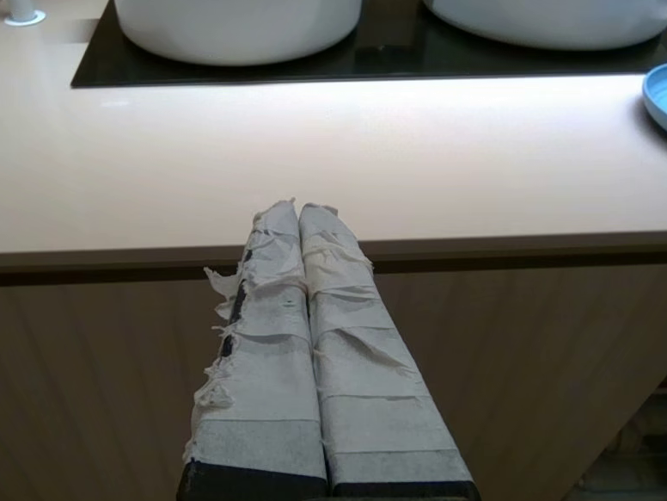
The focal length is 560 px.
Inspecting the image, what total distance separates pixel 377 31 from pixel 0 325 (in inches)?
22.83

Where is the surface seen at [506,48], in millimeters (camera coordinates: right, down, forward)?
(212, -252, 738)

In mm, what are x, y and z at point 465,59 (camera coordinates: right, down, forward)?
(155, -230, 705)

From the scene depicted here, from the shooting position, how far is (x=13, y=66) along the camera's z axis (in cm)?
62.4

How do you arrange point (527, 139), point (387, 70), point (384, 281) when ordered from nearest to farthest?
point (384, 281) < point (527, 139) < point (387, 70)

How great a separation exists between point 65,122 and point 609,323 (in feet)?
1.850

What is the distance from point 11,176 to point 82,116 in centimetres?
11.6

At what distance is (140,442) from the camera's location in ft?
1.954

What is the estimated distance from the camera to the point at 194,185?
1.580 feet

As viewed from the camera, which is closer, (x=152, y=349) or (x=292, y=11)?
(x=152, y=349)

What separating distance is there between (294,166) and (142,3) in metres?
0.289

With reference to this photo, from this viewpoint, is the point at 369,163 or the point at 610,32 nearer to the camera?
the point at 369,163

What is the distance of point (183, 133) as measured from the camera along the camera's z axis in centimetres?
54.1

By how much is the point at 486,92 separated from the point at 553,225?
0.224 m

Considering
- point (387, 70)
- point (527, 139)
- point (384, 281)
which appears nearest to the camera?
point (384, 281)

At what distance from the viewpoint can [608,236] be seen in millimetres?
484

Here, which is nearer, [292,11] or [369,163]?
[369,163]

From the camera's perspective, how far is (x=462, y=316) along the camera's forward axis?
20.52 inches

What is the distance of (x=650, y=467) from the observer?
103.9cm

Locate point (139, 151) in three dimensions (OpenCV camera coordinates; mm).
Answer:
(-185, -94, 513)

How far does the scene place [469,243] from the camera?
1.528ft

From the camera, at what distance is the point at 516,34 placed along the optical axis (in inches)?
28.08

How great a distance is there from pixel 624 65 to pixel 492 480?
0.543 meters
